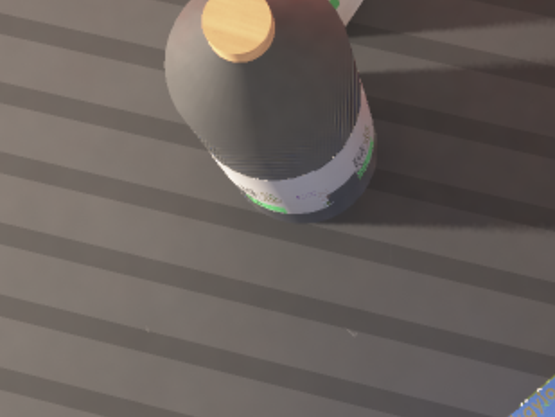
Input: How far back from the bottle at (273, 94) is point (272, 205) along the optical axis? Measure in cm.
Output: Roughly 20.1 cm
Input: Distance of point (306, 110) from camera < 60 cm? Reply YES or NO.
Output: NO
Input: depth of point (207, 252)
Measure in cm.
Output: Roughly 111.8 cm
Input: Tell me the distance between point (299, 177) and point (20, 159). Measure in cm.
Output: Roughly 24.1 cm
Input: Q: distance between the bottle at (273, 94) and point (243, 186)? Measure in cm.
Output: Roughly 16.8 cm
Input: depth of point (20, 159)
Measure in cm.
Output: Roughly 113.8 cm
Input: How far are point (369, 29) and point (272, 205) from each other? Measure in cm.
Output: Roughly 13.9 cm
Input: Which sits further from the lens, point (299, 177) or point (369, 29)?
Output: Point (369, 29)
